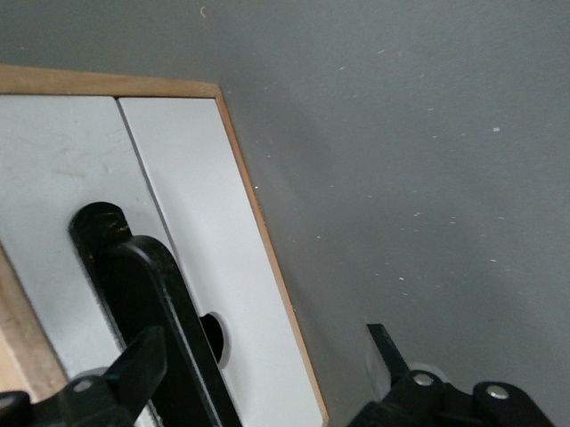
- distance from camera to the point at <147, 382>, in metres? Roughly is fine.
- Approximately 0.13 metres.
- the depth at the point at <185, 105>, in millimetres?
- Roughly 248 millimetres from the viewpoint.
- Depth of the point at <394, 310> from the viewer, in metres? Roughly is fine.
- The point at <394, 310> sits about 0.30 metres away.
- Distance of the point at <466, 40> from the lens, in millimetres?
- Approximately 223 millimetres.
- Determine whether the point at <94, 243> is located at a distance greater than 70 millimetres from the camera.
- yep
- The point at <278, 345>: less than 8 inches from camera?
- nope
